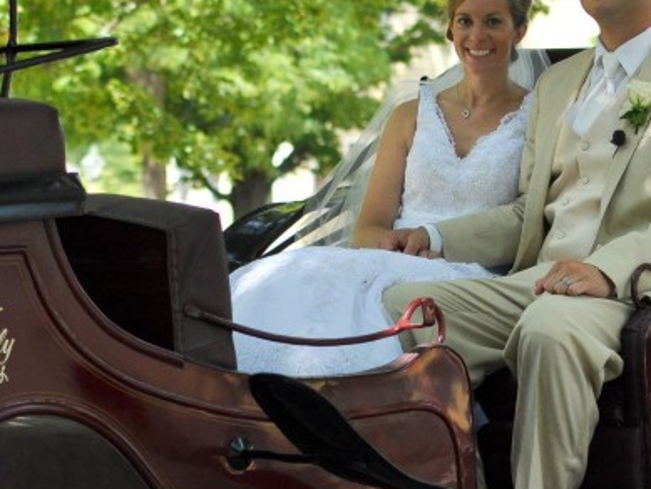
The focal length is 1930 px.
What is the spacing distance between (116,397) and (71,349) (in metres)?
0.12

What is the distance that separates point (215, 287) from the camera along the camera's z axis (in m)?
3.14

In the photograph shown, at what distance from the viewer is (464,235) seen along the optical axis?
15.8 ft

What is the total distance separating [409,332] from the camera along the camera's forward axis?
12.5 feet

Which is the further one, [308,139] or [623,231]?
[308,139]

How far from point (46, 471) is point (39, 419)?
0.24 m

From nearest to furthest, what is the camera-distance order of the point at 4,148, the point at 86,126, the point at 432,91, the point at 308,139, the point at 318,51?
the point at 4,148, the point at 432,91, the point at 86,126, the point at 318,51, the point at 308,139

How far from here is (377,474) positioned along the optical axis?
10.6 ft

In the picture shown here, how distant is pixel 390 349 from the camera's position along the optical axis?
151 inches

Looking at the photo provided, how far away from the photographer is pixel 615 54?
4567 millimetres

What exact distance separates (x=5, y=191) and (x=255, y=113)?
17341 mm

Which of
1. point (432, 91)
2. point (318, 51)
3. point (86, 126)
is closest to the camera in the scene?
point (432, 91)

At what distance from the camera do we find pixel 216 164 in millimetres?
18378

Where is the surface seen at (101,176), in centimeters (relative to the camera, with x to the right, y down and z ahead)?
(-483, -146, 4146)

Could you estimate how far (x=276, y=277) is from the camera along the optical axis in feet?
13.9

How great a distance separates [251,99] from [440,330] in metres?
16.0

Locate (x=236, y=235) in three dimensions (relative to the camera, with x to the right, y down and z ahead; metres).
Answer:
(-0.24, -0.03, 5.28)

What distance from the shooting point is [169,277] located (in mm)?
3047

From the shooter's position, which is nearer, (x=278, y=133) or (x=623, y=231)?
(x=623, y=231)

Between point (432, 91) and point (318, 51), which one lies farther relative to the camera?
point (318, 51)

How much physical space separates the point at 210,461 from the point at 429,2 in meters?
17.4

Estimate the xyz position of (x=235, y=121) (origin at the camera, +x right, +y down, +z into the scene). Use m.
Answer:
(-0.93, -1.27, 19.87)

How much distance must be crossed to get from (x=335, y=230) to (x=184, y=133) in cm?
1063
